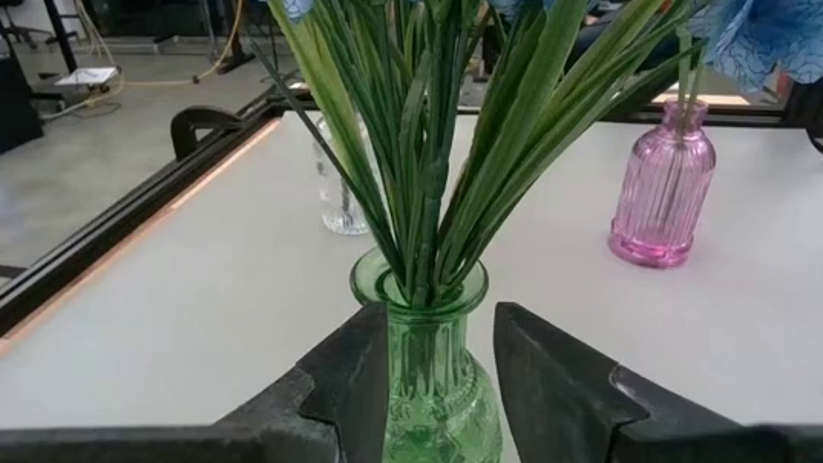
Input: How long is the pink vase at (672,160) from one end to the other?
Output: I'd put the pink vase at (672,160) at 121 mm.
Input: How far is the green vase at (443,442) located from the pink vase at (672,160)?
Output: Roughly 304 mm in a straight line.
Input: What's the z-distance of the green vase at (443,442) from the camera?
Output: 194 mm, roughly.
